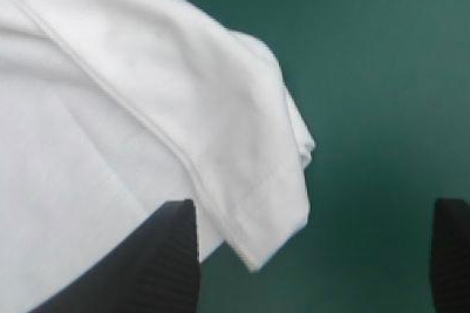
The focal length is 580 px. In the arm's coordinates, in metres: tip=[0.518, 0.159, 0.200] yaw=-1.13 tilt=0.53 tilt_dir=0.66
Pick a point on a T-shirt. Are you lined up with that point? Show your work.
T-shirt: pixel (95, 101)
Spot straight below the gripper: (340, 211)
Gap right in the picture ≈ -0.107 m
Gap up in the picture ≈ 0.045 m
Picture right, in the arm's axes = (cos(yaw), sin(yaw)) = (cos(-1.13), sin(-1.13)) = (0.427, -0.904)
Picture up, in the arm's axes = (-sin(yaw), cos(yaw)) = (0.904, 0.427)
Move = gap right × picture right + gap up × picture up = -0.107 × (0.427, -0.904) + 0.045 × (0.904, 0.427) = (-0.005, 0.116) m
Goal = tip + move = (0.518, 0.159) + (-0.005, 0.116) = (0.513, 0.275) m
Distance to move = √((-0.005)² + 0.116²) = 0.116 m
Lined up (within 0.02 m)? 0.116 ≥ 0.02, so no
